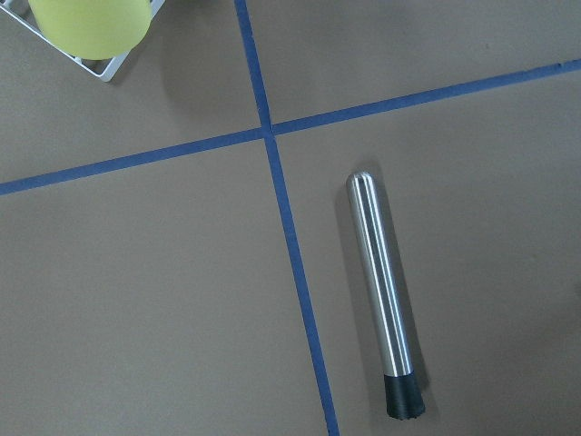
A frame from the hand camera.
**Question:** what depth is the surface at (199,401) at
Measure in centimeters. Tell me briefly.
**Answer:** 37.1cm, roughly.

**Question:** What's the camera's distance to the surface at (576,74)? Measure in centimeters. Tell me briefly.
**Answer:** Estimated at 37.1cm.

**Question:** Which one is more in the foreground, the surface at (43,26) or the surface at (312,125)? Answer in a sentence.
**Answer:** That's the surface at (43,26).

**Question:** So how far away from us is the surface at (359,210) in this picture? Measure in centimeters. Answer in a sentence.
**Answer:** It's roughly 35.6cm from the lens.

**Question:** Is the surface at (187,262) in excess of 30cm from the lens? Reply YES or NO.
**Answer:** YES

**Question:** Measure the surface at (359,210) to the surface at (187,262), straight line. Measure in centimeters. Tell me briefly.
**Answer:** Roughly 15.6cm in a straight line.

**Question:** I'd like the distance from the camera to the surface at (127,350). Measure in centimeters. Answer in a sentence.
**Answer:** Its depth is about 37.0cm.

